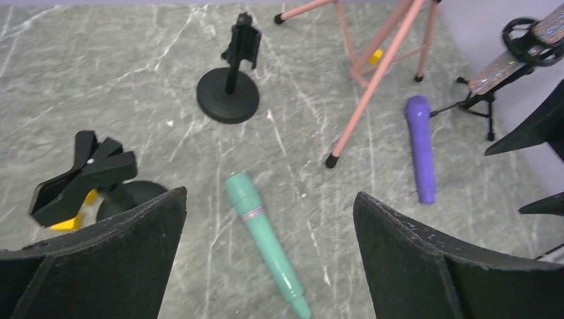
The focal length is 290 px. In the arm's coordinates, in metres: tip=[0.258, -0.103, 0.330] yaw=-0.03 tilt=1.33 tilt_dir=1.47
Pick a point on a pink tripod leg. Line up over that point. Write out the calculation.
Pink tripod leg: at (332, 159)
Spot straight below the gripper: (218, 259)
Offset right in the picture ≈ 0.182 m
Offset up in the picture ≈ 0.177 m
Picture right, in the arm's axes = (cos(yaw), sin(yaw)) = (cos(-0.03), sin(-0.03)) = (1.000, -0.030)
Picture up, in the arm's axes = (-sin(yaw), cos(yaw)) = (0.030, 1.000)
Move = offset right × picture right + offset up × picture up = 0.182 × (1.000, -0.030) + 0.177 × (0.030, 1.000) = (0.187, 0.172) m
New position = tip + move = (0.258, -0.103) + (0.187, 0.172) = (0.445, 0.069) m
Distance to move = √(0.187² + 0.172²) = 0.254 m
Lined up to begin with (within 0.02 m)? 0.254 ≥ 0.02, so no
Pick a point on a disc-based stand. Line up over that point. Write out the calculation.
Disc-based stand: at (226, 91)
Spot straight below the gripper: (218, 259)
Offset right in the picture ≈ -0.018 m, after correcting for the viewing angle (in raw pixels, the point is right of the landing spot)
Offset up in the picture ≈ 0.280 m
Picture right, in the arm's axes = (cos(yaw), sin(yaw)) = (cos(-0.03), sin(-0.03)) = (1.000, -0.030)
Picture up, in the arm's axes = (-sin(yaw), cos(yaw)) = (0.030, 1.000)
Move = offset right × picture right + offset up × picture up = -0.018 × (1.000, -0.030) + 0.280 × (0.030, 1.000) = (-0.010, 0.281) m
New position = tip + move = (0.258, -0.103) + (-0.010, 0.281) = (0.248, 0.178) m
Distance to move = √((-0.010)² + 0.281²) = 0.281 m
Lined up to begin with (within 0.02 m)? 0.281 ≥ 0.02, so no
